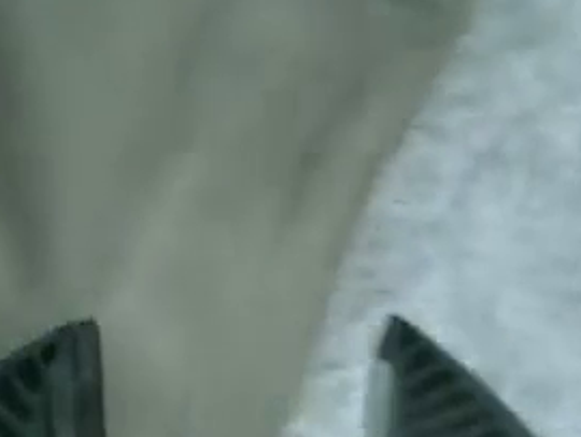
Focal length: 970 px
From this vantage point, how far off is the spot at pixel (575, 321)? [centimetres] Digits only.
18.0

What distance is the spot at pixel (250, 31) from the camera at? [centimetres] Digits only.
16.2

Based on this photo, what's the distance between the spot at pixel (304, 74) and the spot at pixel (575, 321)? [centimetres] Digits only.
6.5

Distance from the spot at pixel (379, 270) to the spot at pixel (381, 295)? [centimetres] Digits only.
0.5

